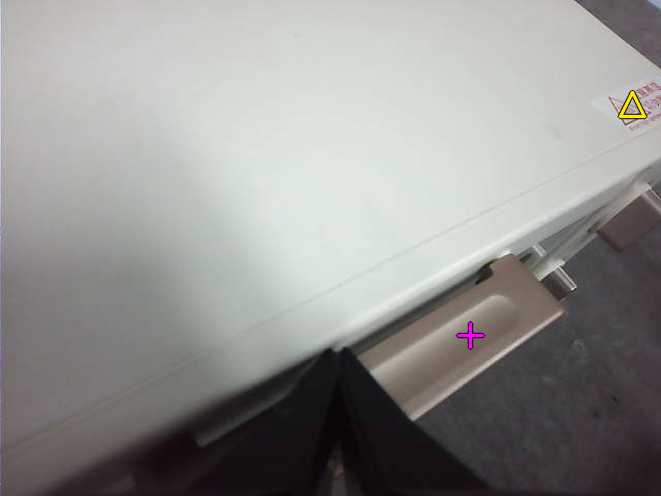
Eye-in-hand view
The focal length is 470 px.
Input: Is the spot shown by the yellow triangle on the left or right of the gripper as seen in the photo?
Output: Right.
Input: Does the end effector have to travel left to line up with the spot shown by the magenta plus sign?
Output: No.
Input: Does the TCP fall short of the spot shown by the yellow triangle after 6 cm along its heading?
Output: Yes.
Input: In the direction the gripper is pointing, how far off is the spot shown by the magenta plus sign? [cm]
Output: 1.8 cm.
